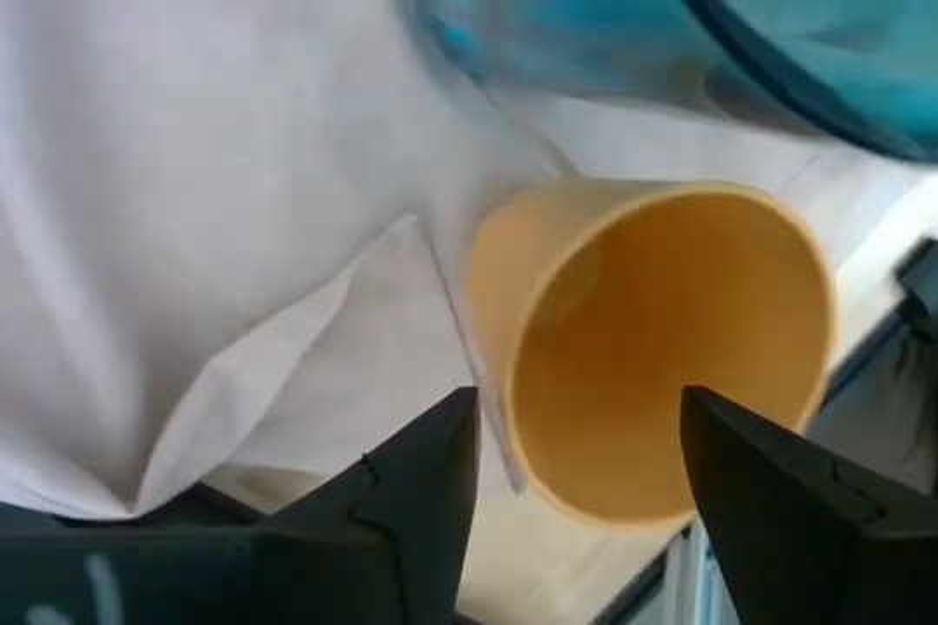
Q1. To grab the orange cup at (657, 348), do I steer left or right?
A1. right

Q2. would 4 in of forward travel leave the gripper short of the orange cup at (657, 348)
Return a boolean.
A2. false

